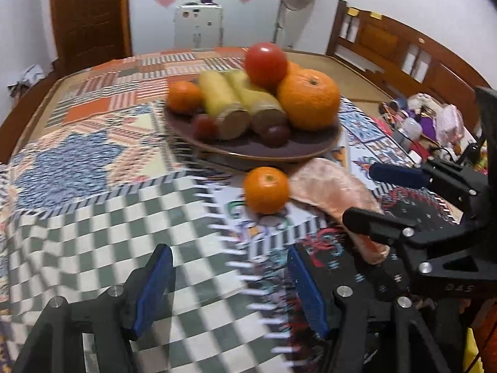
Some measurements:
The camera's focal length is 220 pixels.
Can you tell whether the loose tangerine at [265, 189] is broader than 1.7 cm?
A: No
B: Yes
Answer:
B
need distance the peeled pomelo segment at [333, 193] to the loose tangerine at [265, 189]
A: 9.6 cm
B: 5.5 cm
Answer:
B
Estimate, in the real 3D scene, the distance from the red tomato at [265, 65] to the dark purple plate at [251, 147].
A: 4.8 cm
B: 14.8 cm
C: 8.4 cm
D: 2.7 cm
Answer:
C
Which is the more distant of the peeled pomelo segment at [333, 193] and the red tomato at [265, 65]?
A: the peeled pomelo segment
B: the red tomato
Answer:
B
